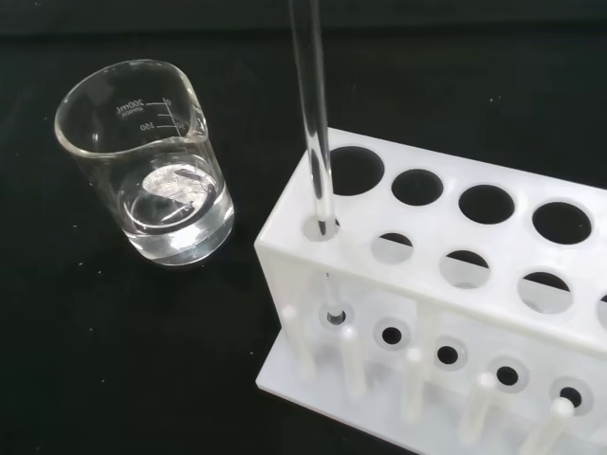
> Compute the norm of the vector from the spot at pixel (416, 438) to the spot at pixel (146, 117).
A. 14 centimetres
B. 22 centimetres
B
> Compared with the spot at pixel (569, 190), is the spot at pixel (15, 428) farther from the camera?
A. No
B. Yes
B
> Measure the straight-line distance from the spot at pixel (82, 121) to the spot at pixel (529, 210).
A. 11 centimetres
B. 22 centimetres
B
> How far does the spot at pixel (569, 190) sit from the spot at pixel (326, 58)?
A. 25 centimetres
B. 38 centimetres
A
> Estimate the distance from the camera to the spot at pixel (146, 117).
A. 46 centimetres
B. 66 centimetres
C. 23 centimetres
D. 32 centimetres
D
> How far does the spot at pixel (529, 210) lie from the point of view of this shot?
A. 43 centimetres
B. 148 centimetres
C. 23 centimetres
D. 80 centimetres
C
